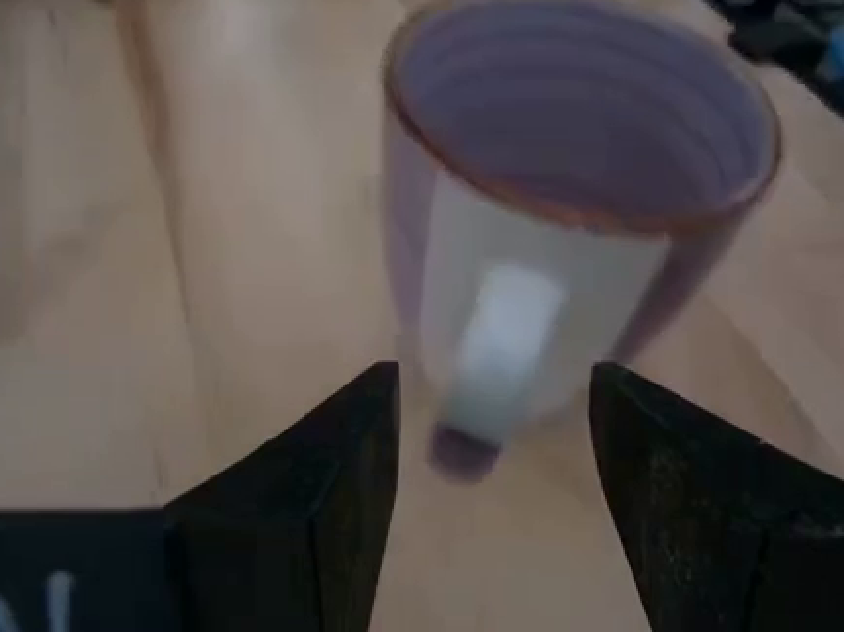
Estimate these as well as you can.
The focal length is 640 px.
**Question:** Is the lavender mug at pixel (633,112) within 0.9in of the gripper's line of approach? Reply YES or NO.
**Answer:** NO

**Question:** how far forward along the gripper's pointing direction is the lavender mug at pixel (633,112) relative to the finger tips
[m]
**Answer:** 0.080m

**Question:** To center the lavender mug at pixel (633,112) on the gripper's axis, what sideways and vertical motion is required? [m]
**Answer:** 0.039m to the right, 0.041m up

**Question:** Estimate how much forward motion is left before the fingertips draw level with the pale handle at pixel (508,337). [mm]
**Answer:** 15mm

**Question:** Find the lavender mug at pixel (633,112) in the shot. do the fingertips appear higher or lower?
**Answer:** lower

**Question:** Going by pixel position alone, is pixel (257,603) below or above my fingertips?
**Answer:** below

